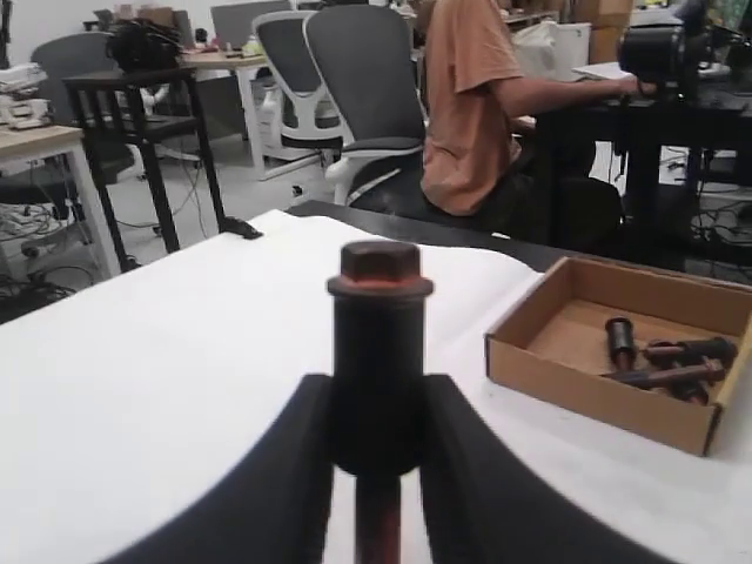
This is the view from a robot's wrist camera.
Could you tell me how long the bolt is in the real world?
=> 15 millimeters
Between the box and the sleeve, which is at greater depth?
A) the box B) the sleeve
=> A)
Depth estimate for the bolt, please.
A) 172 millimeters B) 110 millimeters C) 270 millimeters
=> B)
